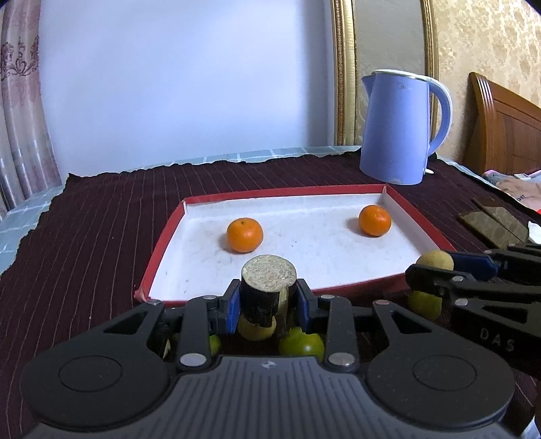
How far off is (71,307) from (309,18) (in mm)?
1000

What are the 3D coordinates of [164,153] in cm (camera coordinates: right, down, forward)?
(-40.3, -27.6, 89.6)

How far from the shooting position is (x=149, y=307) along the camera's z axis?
8.8 cm

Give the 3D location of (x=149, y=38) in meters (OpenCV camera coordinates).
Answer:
(-0.429, -0.677, 0.654)

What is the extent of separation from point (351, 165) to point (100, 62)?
3.238 ft

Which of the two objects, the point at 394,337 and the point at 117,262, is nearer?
the point at 394,337

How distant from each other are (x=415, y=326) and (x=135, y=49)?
105.7cm

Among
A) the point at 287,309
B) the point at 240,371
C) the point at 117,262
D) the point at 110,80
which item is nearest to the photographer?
the point at 240,371

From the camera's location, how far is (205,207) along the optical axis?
358mm

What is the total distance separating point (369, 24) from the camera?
58.9cm

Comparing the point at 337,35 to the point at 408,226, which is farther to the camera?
the point at 337,35

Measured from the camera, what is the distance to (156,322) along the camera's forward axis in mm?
78

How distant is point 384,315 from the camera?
0.266 ft

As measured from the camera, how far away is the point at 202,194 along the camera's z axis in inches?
17.73

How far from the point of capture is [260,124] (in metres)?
0.867

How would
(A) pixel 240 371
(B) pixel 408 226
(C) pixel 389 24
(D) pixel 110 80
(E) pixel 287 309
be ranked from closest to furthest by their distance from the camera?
(A) pixel 240 371 → (E) pixel 287 309 → (B) pixel 408 226 → (C) pixel 389 24 → (D) pixel 110 80

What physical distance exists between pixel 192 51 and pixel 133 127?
365 millimetres

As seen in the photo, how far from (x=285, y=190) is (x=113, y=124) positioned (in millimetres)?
853

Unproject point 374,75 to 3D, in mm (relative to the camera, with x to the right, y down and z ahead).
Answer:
(214, -302, 413)

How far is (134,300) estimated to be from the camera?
233 millimetres

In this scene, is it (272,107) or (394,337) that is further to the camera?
(272,107)

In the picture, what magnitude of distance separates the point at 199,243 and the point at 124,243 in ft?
0.390

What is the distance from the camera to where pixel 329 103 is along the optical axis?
79.1 centimetres
